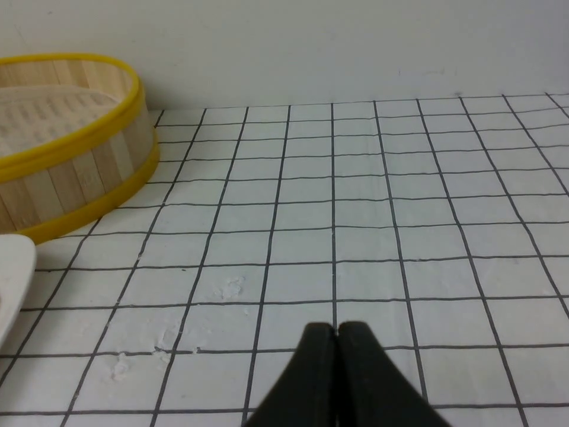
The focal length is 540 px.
The depth of point (96, 346) is thirty-three centimetres.
Depth comparison of point (508, 225) and point (15, 31): the farther is point (15, 31).
Point (248, 282) is at a depth of thirty-seven centimetres.
